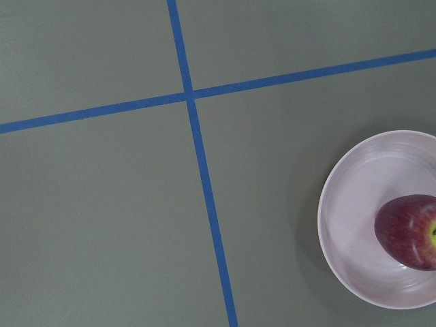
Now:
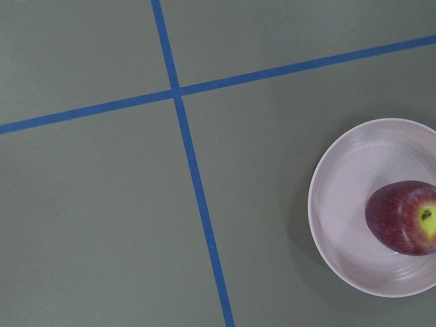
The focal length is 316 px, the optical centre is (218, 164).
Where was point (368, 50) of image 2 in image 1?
[385, 59]
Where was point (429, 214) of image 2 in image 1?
out of view
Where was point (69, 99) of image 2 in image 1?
[81, 98]
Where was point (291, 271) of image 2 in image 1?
[297, 279]
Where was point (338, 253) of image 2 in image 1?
[345, 263]
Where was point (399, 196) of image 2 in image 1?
[411, 211]
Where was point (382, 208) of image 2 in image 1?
[392, 222]
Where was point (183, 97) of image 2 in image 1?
[196, 100]
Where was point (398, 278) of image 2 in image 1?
[403, 290]
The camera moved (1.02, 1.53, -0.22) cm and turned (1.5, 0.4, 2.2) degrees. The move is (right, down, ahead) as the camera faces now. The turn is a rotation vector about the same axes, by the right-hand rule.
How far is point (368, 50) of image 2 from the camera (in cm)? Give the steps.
Match in image 1: (385, 59)
Lens distortion: small
Without the rotation = (385, 59) rotated by (-1.5, -0.4, -2.2) degrees = (377, 62)
Shift in y = 62 - 50 = 12 px
Pixels from centre = 62 - 164 = -102 px
Depth = (focal length * move down - pixels from centre * move ahead) / shift = (316 * 1.53 - (-102) * (-0.22)) / 12 = (483.48 - 22.44) / 12 = 461.04 / 12 = 38.4 cm
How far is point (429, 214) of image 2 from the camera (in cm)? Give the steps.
Match in image 1: out of view, so can't triangulate
Estimated depth ~ 30.9 cm
